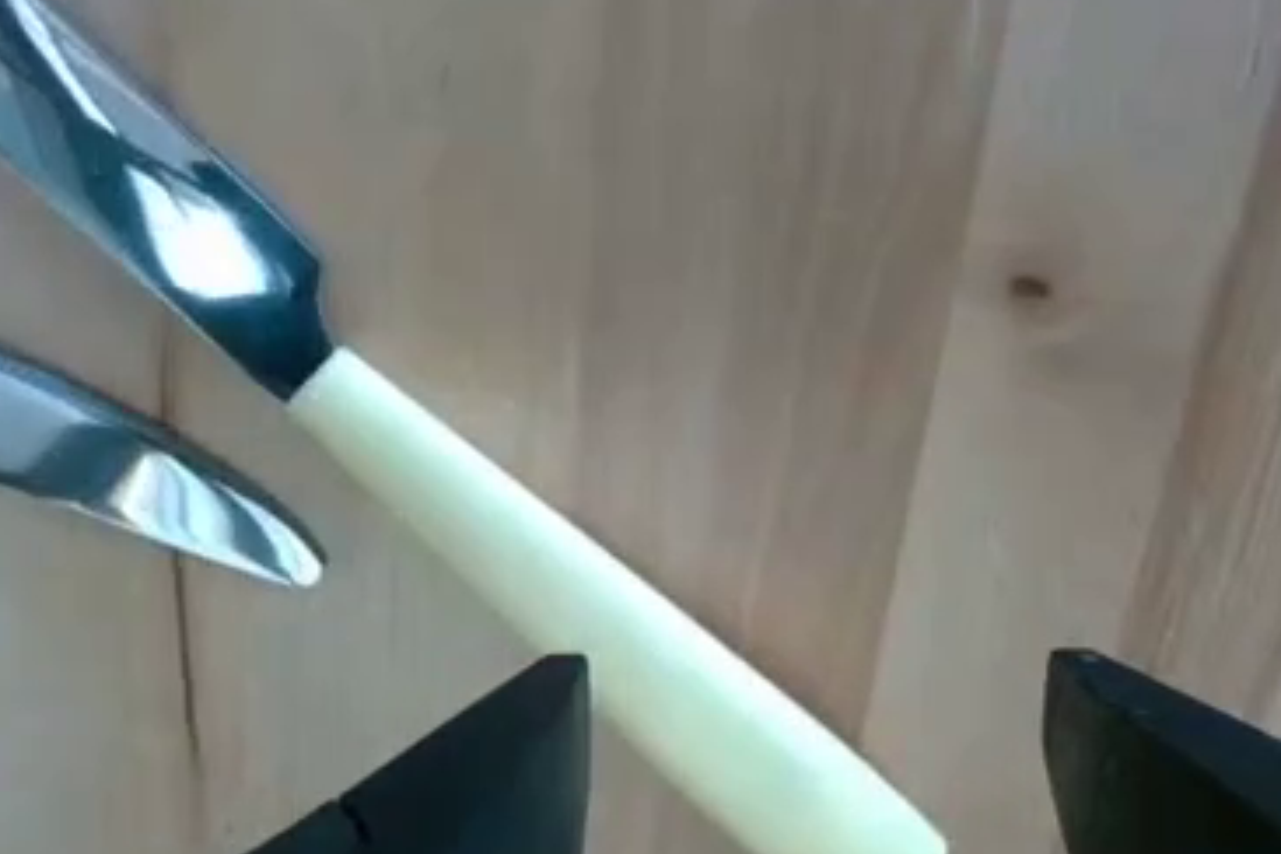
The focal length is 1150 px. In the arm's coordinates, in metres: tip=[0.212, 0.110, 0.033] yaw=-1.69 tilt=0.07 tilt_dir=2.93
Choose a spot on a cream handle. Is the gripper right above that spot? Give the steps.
Cream handle: pixel (719, 729)
Where the gripper would land: (817, 522)
Gap right in the image ~ -0.012 m
Gap up in the image ~ -0.025 m
Image right, in the arm's axes = (cos(yaw), sin(yaw)) = (cos(-1.69), sin(-1.69)) = (-0.119, -0.993)
Image up, in the arm's axes = (-sin(yaw), cos(yaw)) = (0.993, -0.119)
Move = gap right * image right + gap up * image up = -0.012 * (-0.119, -0.993) + (-0.025) * (0.993, -0.119) = (-0.023, 0.015) m
New position = tip + move = (0.212, 0.110) + (-0.023, 0.015) = (0.189, 0.125) m
Distance to move = sqrt((-0.023)**2 + 0.015**2) = 0.027 m
Lined up (within 0.02 m)? 0.027 >= 0.02, so no
